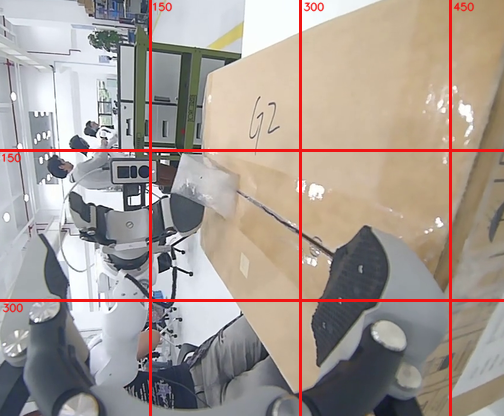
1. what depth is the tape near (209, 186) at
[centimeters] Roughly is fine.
30 cm
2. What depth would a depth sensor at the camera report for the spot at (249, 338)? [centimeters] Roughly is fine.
94 cm
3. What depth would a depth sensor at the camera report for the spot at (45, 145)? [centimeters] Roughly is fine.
557 cm
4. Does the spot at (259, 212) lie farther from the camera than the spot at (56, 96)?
nope
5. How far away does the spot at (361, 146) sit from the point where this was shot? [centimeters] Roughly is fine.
15 cm
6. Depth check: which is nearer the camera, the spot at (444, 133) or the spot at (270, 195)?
the spot at (444, 133)
